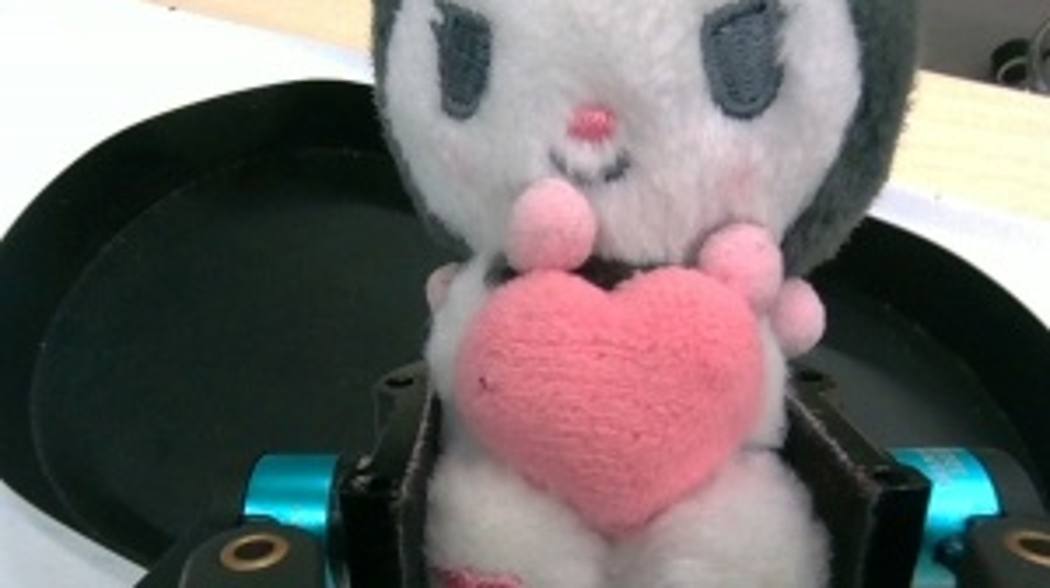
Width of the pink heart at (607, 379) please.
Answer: Roughly 3.0 cm.
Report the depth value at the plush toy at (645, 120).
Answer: Looks like 7.9 cm.
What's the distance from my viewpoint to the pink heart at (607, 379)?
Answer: The camera is 7.5 cm from the pink heart at (607, 379).
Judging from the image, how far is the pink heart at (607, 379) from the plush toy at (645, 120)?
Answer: 2.7 cm
